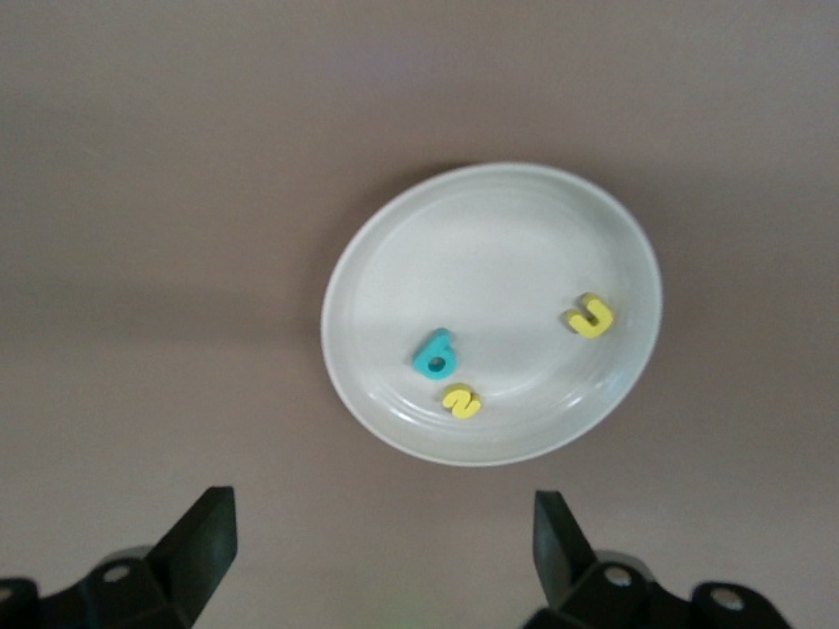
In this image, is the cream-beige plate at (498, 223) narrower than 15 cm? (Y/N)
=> N
